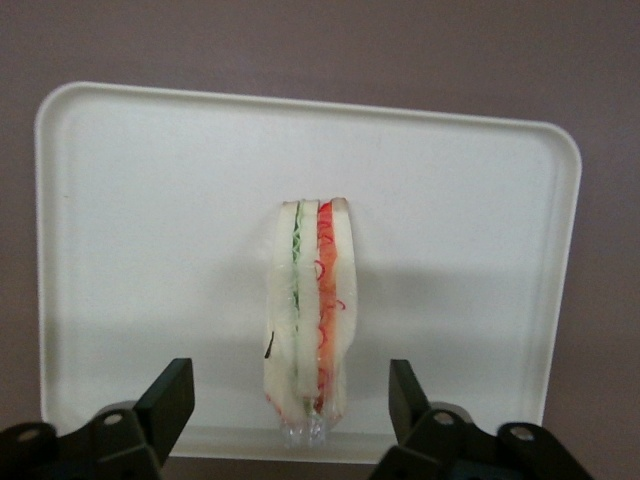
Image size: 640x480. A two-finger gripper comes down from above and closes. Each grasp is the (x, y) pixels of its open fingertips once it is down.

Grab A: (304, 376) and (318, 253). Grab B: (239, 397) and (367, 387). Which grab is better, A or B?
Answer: B

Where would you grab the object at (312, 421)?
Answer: [[249, 305], [372, 311]]

